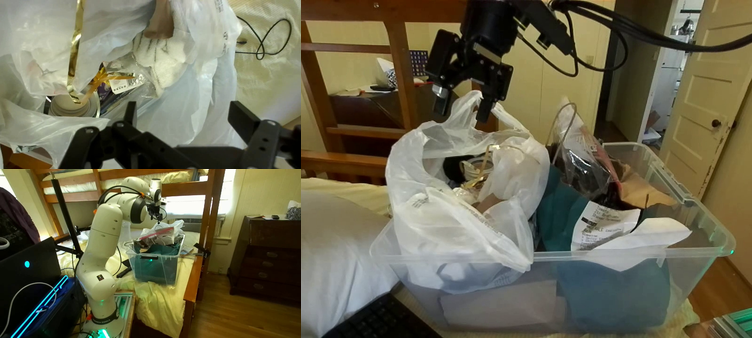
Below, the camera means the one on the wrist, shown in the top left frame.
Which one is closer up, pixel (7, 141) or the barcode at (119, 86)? Pixel (7, 141) is nearer.
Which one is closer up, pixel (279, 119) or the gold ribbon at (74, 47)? The gold ribbon at (74, 47) is nearer.
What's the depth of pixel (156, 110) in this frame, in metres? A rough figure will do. Approximately 0.37 m.
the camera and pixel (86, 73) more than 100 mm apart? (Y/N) Y
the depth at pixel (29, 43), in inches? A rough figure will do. Its depth is about 6 in.
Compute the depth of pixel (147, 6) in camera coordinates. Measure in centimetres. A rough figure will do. That's 21 cm.
